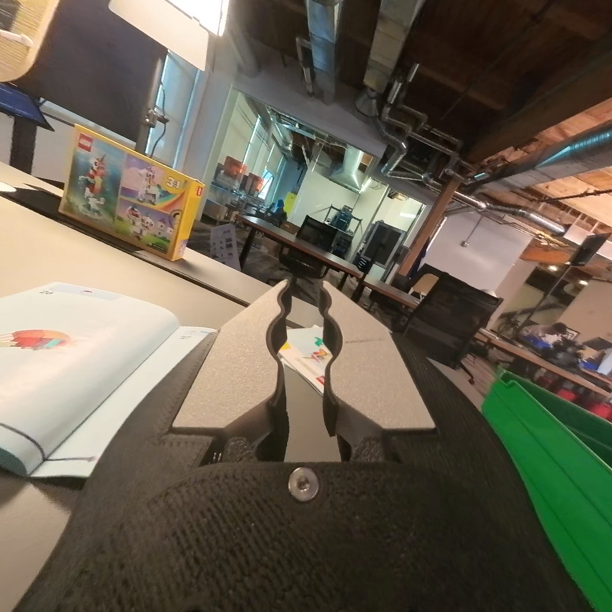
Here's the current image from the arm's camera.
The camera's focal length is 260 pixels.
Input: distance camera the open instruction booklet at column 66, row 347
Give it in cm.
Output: around 17.3 centimetres
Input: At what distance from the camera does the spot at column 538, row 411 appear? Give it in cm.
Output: around 22.5 centimetres
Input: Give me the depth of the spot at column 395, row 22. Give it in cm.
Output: around 235.7 centimetres
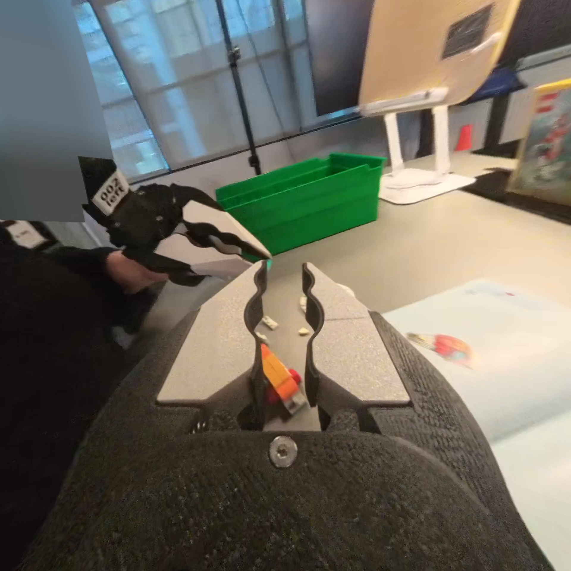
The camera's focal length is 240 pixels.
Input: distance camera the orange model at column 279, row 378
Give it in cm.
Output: around 19.3 centimetres
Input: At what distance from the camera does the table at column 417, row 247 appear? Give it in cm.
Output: around 34.0 centimetres
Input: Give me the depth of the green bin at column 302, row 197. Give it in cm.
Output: around 37.7 centimetres
